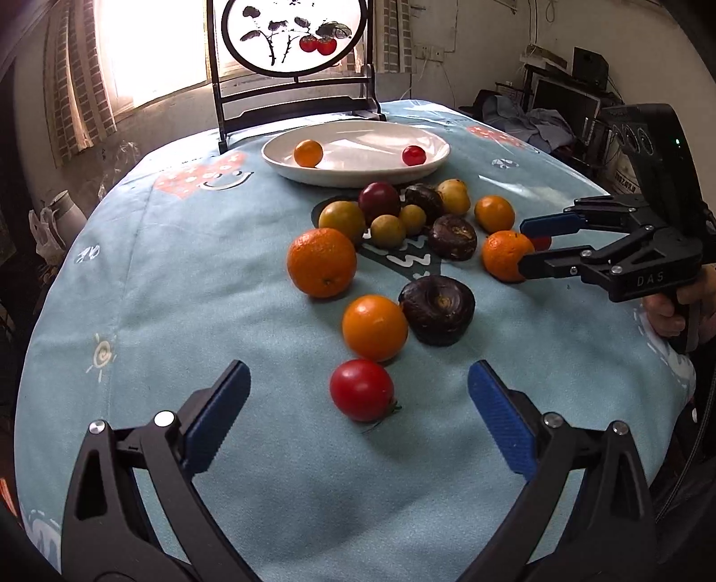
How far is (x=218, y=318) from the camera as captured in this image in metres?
0.172

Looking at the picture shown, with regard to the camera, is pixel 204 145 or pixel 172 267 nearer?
pixel 172 267

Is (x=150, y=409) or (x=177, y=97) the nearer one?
(x=150, y=409)

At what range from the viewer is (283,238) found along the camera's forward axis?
23.3 centimetres

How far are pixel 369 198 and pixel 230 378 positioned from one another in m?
0.187

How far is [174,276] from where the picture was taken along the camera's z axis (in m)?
0.200

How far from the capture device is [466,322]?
0.506 feet

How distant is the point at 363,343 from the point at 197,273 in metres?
0.157

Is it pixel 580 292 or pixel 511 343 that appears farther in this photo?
pixel 580 292

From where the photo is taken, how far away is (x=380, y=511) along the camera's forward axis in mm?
93

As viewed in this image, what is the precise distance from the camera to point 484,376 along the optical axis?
0.311 feet

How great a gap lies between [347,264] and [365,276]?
34 millimetres

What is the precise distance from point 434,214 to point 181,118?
45.97 inches

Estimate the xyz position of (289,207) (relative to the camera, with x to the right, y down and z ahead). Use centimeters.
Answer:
(-7.0, -7.9, 26.8)

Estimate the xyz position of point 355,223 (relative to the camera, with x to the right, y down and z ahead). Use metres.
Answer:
(-0.002, -0.047, 0.211)

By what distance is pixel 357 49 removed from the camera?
2.480 ft

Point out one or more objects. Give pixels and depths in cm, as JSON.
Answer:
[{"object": "red tomato", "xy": [361, 389], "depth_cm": 11.6}]

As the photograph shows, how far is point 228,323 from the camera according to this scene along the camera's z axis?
17.0cm
